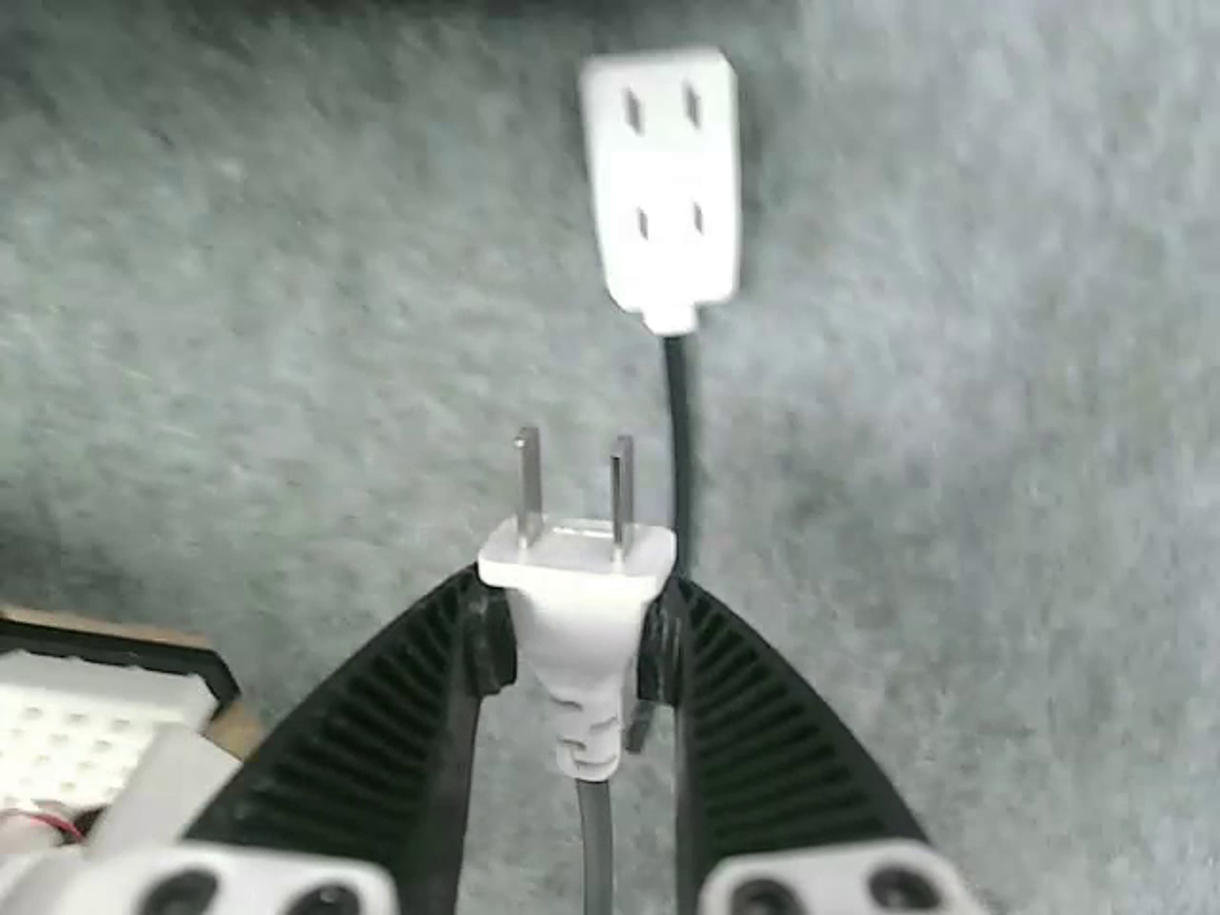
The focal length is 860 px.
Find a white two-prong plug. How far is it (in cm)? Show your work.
Pixel: (582, 580)
Edges: (481, 574), (643, 619)
Size in the image = sqrt((643 - 481)**2 + (619 - 574)**2) = 168 px
Actual size ~ 2.4 cm
Depth = focal length * actual size / size in the image = 860 * 2.4 / 168 = 12.3 cm
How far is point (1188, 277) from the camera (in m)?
0.212
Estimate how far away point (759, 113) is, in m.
0.191
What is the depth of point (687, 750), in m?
0.094
